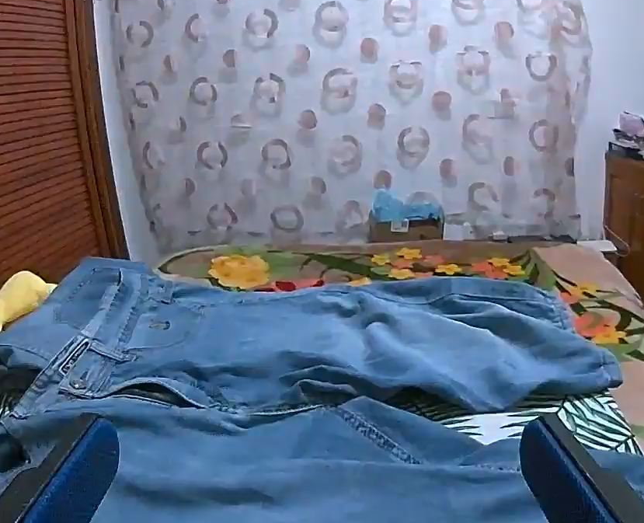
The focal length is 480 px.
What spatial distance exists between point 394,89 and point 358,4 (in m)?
0.425

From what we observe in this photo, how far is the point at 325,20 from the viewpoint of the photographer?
1994 millimetres

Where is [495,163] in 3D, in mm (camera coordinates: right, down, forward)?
(791, -452, 2126)

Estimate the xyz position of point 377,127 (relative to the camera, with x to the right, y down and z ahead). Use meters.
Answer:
(0.248, -0.596, 2.116)

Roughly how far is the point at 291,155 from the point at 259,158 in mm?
144

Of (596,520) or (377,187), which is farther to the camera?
(377,187)

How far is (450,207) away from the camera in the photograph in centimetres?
218.4

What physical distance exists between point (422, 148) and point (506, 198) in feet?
1.491

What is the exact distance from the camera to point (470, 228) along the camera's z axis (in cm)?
219.9

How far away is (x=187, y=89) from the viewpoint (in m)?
2.083

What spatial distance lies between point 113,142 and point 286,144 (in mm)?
830

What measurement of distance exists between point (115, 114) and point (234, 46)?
2.120ft

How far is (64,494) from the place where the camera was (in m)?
0.081

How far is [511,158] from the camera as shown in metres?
2.116

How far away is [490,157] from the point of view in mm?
2121

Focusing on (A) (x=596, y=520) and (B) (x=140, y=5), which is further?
(B) (x=140, y=5)

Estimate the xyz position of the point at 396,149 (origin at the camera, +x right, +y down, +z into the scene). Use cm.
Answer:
(33.1, -49.8, 213.6)

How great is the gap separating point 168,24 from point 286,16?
21.36 inches

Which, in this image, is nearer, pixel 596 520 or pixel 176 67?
pixel 596 520

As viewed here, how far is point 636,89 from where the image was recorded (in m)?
1.710

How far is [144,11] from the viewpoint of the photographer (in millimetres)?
1981
